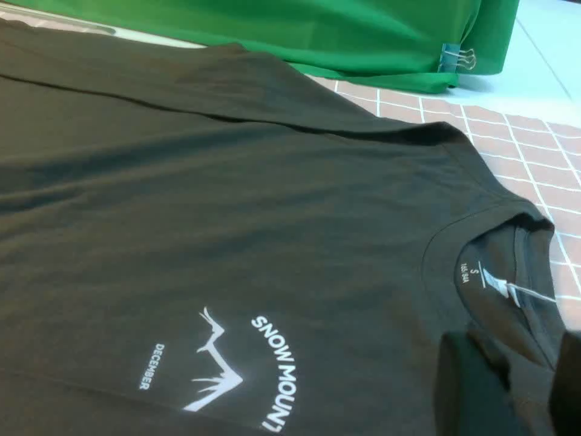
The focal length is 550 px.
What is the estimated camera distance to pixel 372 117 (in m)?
0.547

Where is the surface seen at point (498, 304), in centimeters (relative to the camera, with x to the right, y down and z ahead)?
(13.4, 5.6, 34.8)

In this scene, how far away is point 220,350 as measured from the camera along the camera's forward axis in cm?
29.2

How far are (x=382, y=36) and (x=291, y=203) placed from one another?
307mm

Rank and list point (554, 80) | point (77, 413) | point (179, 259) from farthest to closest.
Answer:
1. point (554, 80)
2. point (179, 259)
3. point (77, 413)

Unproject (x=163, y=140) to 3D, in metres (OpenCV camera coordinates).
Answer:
(-0.103, -0.063, 0.453)

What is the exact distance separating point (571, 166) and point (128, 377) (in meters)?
0.463

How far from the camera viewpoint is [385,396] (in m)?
0.280

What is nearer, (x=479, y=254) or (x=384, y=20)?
(x=479, y=254)

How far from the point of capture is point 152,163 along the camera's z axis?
433 mm

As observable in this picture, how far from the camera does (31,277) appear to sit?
12.44 inches

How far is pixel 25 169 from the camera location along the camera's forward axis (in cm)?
39.4

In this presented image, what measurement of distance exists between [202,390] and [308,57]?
0.465 m

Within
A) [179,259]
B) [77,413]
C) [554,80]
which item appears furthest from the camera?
[554,80]

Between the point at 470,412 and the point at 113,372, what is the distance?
226 millimetres

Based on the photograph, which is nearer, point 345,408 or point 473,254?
point 345,408

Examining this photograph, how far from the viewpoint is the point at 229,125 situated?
49.5 centimetres

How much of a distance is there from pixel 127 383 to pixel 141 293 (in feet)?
0.204

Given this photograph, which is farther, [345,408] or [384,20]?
[384,20]

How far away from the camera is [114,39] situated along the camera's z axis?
2.038 feet

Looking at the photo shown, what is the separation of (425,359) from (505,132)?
0.365m

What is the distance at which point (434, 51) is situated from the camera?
0.630 meters

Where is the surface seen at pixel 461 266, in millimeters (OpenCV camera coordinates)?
(119, 33, 376)
